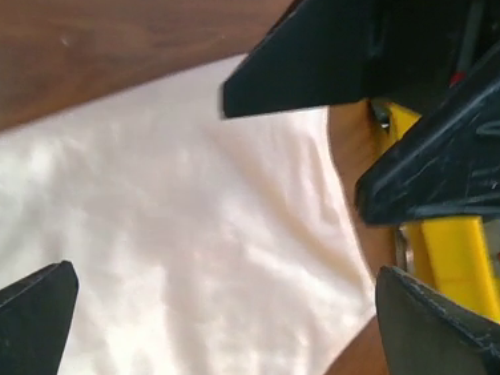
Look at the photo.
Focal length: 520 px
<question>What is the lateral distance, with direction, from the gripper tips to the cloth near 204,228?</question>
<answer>2.0 centimeters left</answer>
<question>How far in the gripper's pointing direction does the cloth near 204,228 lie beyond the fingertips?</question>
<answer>11.0 centimeters</answer>
